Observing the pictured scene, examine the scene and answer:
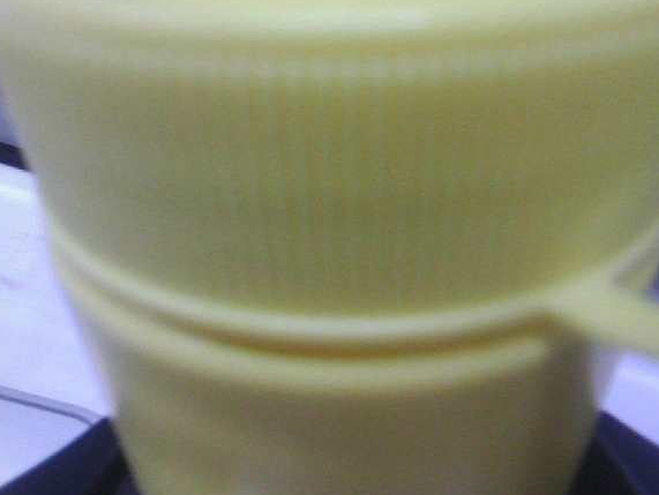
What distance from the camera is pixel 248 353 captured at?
71 millimetres

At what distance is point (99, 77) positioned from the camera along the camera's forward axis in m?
0.08

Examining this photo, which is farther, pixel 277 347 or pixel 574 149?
pixel 574 149

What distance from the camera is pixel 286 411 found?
0.262 feet

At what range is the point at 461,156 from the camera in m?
0.07

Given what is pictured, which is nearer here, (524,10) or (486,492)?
(486,492)

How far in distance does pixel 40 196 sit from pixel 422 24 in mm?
67

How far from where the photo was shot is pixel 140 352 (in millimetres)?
69

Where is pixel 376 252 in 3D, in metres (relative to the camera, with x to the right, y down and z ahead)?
(0.006, 0.001, 0.071)

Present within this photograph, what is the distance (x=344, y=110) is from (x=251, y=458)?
4.7 cm

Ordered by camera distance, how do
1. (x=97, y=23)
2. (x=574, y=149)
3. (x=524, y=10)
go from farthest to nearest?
1. (x=524, y=10)
2. (x=574, y=149)
3. (x=97, y=23)

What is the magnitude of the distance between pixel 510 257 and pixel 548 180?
0.049 feet

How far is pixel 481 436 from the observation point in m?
0.08

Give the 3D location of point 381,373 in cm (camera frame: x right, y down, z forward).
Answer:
(0.6, 1.5, 6.9)

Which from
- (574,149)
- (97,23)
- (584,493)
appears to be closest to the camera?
(584,493)

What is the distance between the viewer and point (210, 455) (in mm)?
78

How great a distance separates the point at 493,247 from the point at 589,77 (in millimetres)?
38

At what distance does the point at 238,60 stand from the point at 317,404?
0.04m

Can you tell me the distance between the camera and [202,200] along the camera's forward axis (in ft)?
0.23

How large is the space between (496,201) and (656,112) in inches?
3.07

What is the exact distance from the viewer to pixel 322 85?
6.8 cm

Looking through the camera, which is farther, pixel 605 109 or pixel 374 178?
pixel 605 109

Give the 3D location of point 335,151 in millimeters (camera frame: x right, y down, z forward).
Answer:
(1, -11, 67)
